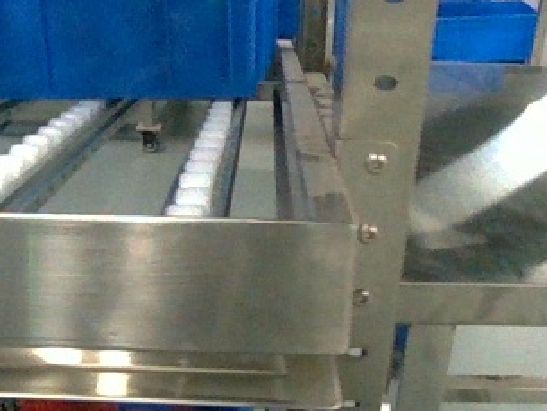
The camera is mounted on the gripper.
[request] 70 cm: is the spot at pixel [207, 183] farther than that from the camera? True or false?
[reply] false
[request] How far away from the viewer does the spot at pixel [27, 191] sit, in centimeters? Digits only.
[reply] 51.9
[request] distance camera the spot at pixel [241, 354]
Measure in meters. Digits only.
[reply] 0.343
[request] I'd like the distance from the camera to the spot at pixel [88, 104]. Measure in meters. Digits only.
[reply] 0.760
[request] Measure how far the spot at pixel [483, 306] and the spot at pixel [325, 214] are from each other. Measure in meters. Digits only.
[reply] 0.255
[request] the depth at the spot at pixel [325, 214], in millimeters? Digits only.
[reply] 331
